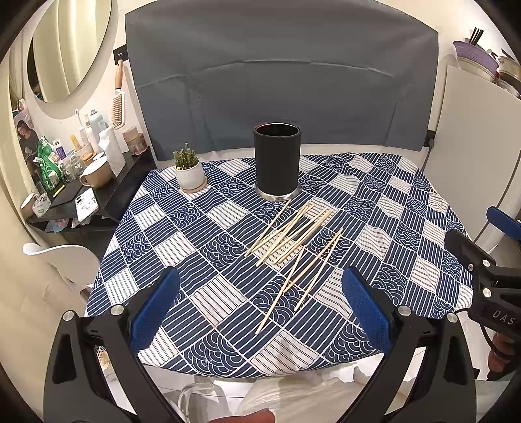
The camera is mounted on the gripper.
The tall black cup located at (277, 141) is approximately 0.097 m in width.
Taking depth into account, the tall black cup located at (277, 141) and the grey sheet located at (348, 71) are 0.420 m apart.
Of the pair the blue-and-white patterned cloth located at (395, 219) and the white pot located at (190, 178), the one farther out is the white pot.
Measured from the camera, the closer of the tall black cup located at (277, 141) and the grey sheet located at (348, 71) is the tall black cup.
